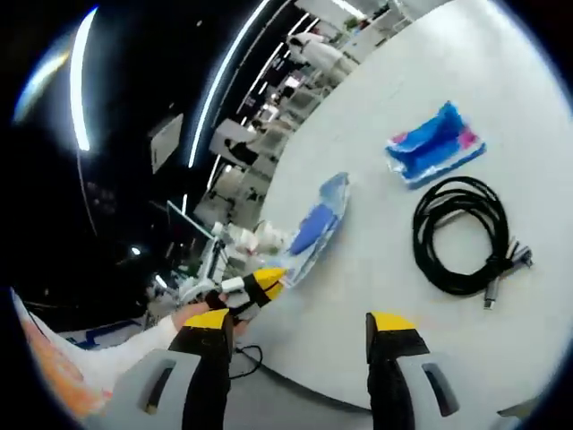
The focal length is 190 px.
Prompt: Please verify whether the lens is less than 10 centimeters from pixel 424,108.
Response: No.

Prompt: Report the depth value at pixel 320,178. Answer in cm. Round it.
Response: It's about 47 centimeters away.

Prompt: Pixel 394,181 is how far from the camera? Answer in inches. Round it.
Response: I'd estimate 10 inches.

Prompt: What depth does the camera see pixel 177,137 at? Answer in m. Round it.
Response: I'd estimate 2.89 meters.

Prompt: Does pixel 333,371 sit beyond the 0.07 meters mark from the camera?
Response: Yes.

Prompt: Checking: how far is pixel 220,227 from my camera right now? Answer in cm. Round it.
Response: Approximately 42 centimeters.

